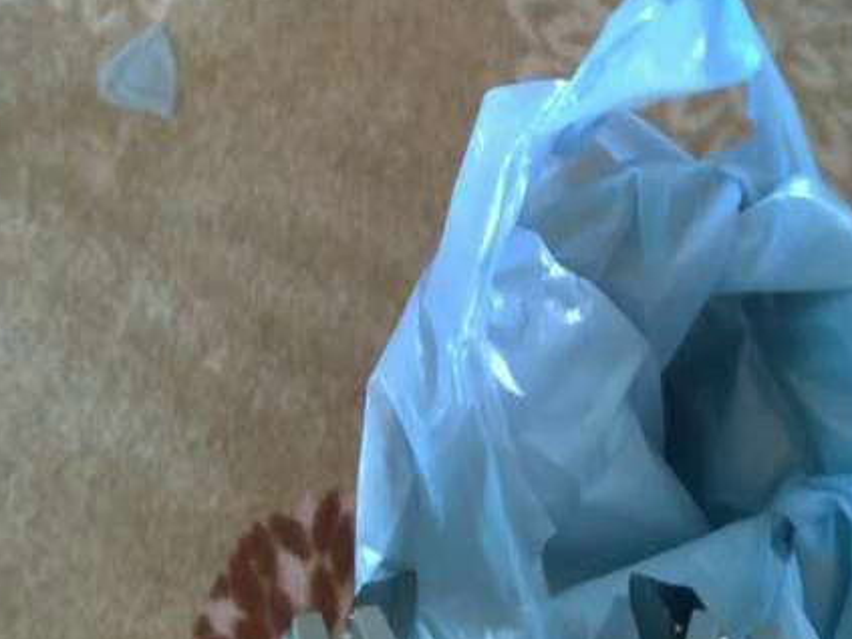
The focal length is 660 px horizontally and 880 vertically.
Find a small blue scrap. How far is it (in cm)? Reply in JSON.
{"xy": [139, 73], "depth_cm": 49.3}
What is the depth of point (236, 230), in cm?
47.9
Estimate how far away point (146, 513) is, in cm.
43.7
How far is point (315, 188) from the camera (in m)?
0.49
